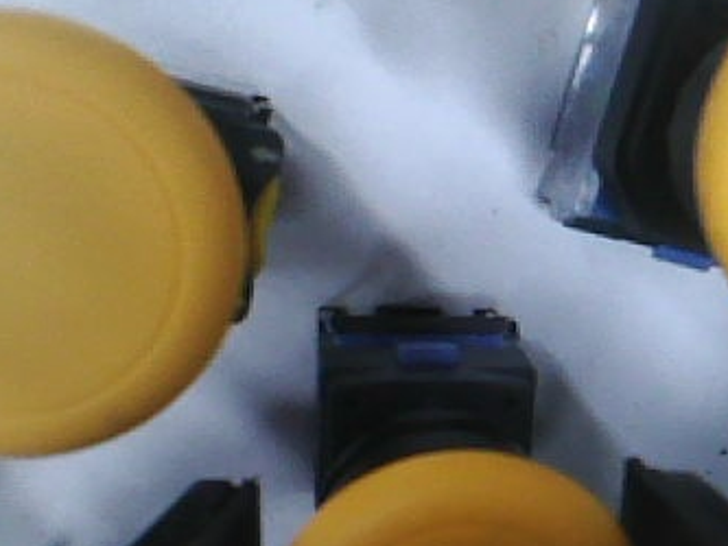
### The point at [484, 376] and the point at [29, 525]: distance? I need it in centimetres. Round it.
about 8 centimetres

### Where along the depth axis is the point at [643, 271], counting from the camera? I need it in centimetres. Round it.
about 17 centimetres

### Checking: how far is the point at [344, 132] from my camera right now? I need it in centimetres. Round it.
about 17 centimetres

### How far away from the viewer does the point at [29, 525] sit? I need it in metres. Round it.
about 0.18 metres

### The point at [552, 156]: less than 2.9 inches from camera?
no

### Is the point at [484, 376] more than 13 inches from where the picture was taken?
no

